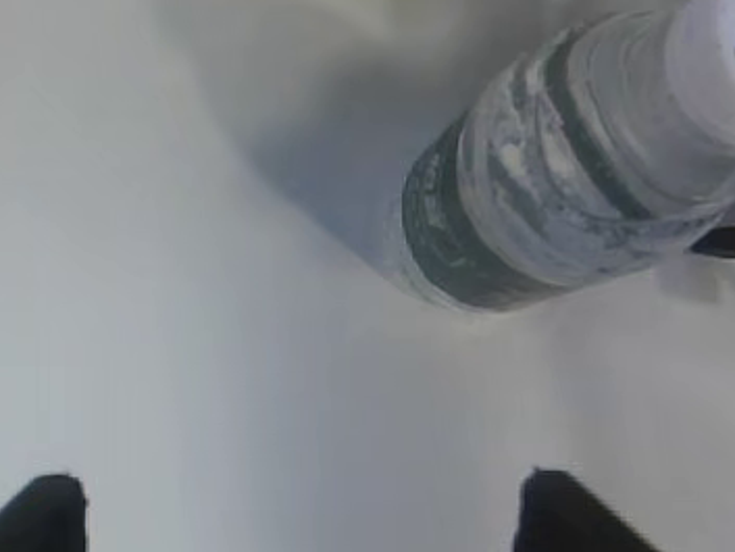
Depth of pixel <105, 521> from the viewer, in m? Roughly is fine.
It's 0.31 m away.
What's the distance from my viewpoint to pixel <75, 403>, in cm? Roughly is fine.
Roughly 31 cm.
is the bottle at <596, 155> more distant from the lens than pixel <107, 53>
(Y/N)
N
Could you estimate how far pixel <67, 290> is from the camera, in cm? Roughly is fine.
The depth is 32 cm.
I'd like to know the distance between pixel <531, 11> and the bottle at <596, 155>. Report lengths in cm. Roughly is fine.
Roughly 17 cm in a straight line.
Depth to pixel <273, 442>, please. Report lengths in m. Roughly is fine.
Depth: 0.33 m.
